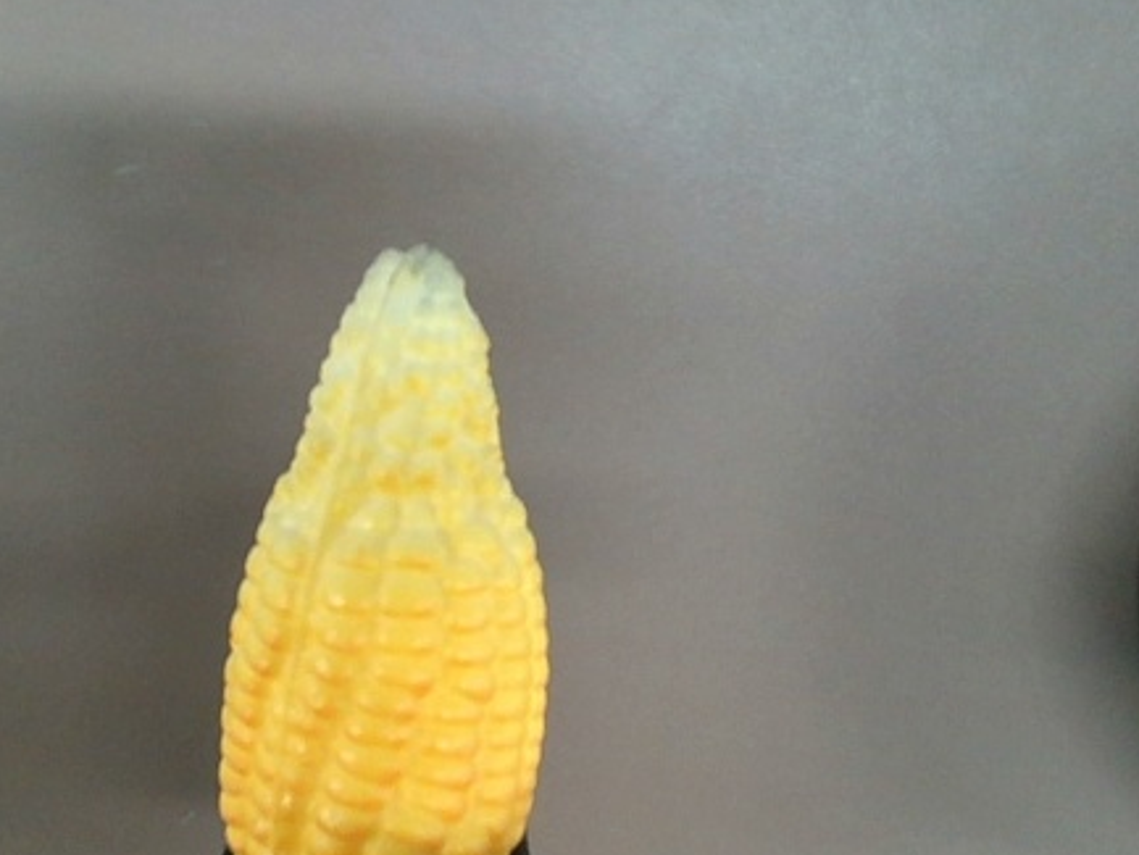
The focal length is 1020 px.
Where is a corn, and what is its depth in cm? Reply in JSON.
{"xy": [385, 672], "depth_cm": 11.7}
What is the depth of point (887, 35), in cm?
24.8
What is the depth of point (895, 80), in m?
0.25
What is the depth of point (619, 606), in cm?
30.5
